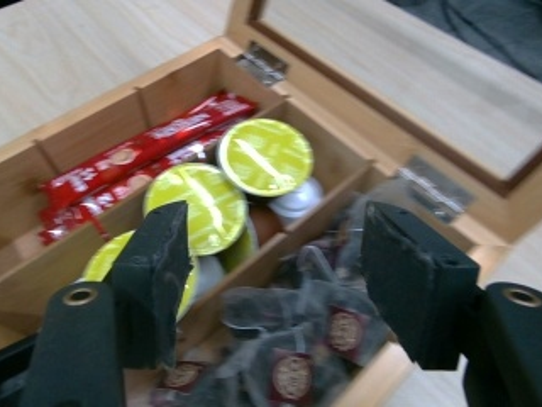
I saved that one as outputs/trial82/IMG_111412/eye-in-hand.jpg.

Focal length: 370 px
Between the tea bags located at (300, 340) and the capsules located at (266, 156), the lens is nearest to the tea bags.
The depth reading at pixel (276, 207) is 232 mm.
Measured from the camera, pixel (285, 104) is 237 mm away.
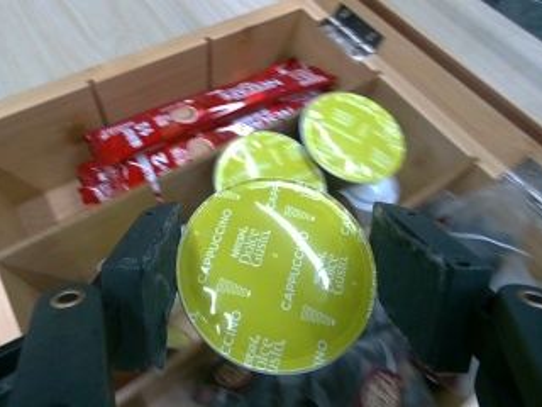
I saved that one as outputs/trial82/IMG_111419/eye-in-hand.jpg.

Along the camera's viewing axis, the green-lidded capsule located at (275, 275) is 82 mm out.
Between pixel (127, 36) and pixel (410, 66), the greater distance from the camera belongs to pixel (127, 36).
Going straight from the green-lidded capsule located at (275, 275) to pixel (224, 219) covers 18 mm.
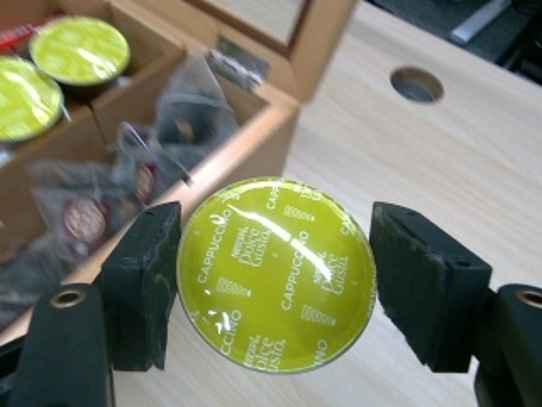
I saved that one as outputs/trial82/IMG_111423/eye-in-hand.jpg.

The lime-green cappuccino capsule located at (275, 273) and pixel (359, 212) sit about 192 mm from each other.
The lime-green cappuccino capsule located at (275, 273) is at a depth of 83 mm.
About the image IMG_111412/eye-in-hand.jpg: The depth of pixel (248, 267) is 176 mm.
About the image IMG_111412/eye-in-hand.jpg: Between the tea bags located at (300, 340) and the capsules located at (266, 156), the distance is 99 mm.
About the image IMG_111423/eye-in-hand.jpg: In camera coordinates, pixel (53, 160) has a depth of 180 mm.
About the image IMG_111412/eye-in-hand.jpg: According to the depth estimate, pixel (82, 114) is 219 mm from the camera.
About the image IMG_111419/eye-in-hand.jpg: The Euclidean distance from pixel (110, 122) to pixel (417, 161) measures 176 mm.
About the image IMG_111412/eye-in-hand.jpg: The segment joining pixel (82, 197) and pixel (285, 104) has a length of 137 mm.
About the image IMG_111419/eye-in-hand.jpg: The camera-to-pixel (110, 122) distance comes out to 205 mm.
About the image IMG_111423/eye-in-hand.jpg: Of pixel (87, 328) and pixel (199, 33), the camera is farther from pixel (199, 33).
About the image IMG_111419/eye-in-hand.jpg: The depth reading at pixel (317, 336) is 79 mm.
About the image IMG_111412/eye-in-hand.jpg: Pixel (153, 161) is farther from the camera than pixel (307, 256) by 31 mm.
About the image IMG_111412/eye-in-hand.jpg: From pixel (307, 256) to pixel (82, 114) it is 161 mm.
